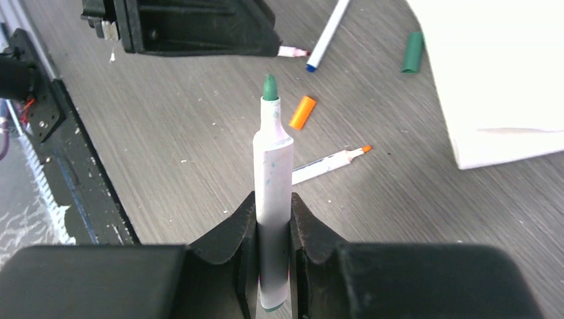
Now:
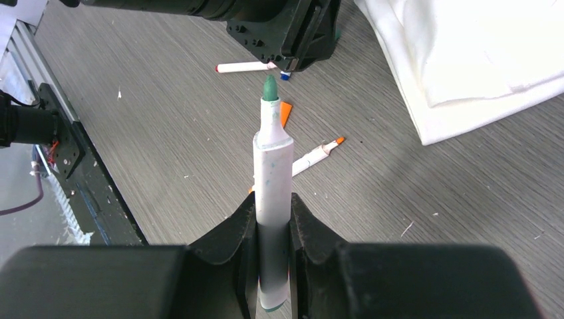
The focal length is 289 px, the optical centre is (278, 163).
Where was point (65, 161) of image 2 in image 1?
[41, 123]
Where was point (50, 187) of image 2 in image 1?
[21, 149]
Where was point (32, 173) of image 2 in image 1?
[0, 130]
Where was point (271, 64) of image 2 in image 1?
[299, 51]
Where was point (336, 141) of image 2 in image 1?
[361, 149]
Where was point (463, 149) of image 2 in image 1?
[500, 178]
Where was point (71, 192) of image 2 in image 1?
[46, 158]
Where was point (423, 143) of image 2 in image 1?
[460, 167]
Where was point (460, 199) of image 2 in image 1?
[488, 230]
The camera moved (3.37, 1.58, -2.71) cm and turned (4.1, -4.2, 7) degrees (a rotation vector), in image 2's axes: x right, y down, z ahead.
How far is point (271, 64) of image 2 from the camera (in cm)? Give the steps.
In image 1: (299, 51)
Lens distortion: small
Without the rotation = (299, 51) rotated by (-4.1, 4.2, -7) degrees = (307, 71)
Parallax in x = 307 - 271 = 36 px
Pixels from centre = 307 - 278 = 29 px
Depth = (focal length * move right - pixels from centre * move ahead) / parallax = (289 * 3.37 - 29 * (-2.71)) / 36 = (973.93 - (-78.59)) / 36 = 1052.52 / 36 = 29.2 cm
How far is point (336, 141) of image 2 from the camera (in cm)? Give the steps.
In image 1: (361, 149)
Lens distortion: small
Without the rotation = (361, 149) rotated by (-4.1, 4.2, -7) degrees = (383, 158)
Parallax in x = 383 - 336 = 47 px
Pixels from centre = 383 - 278 = 105 px
Depth = (focal length * move right - pixels from centre * move ahead) / parallax = (289 * 3.37 - 105 * (-2.71)) / 47 = (973.93 - (-284.55)) / 47 = 1258.48 / 47 = 26.8 cm
